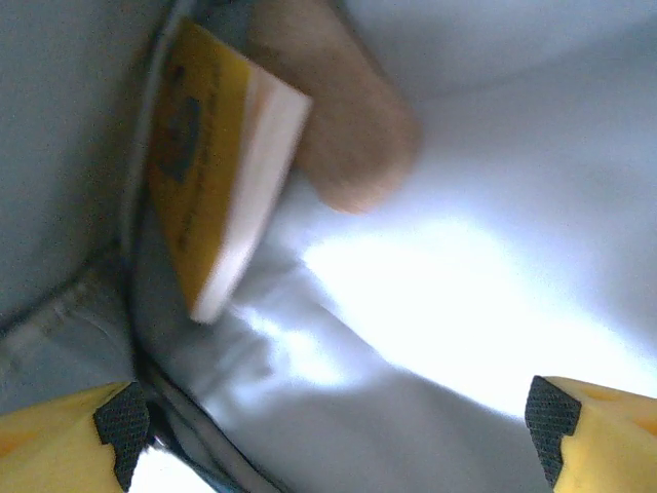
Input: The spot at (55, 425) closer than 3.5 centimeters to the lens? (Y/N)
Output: N.
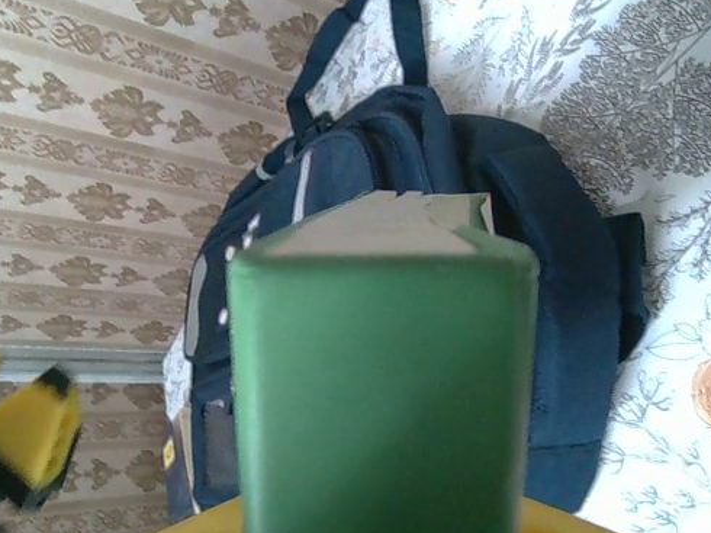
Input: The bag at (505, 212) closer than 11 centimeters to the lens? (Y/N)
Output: N.
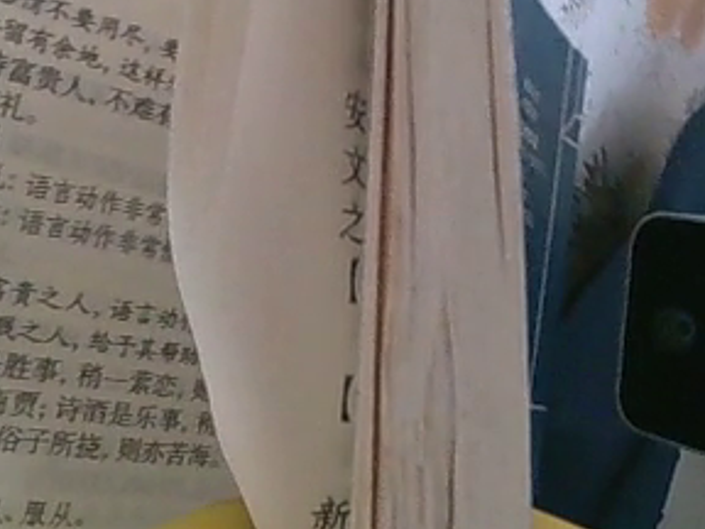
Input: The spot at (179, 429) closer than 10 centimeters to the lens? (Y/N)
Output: N.
